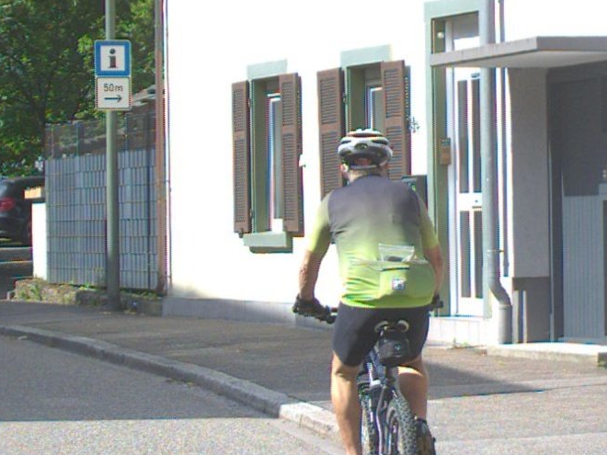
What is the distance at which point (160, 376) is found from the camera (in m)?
25.5

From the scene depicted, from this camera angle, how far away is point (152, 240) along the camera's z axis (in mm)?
37308

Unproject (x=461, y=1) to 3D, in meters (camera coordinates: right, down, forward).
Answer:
(1.36, -1.94, 27.11)

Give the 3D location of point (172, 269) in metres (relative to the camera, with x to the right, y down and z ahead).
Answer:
(-1.51, 0.48, 36.35)

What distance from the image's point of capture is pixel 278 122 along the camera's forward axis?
32.0 meters

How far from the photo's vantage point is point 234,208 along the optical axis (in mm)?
33382

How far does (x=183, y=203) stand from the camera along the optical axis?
36.1 meters

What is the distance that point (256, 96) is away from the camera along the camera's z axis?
107 feet

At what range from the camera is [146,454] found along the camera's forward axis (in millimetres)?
18226

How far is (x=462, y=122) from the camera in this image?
89.0ft

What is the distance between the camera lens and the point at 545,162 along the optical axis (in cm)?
2538

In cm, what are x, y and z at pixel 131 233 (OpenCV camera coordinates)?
(-210, 8, 3832)
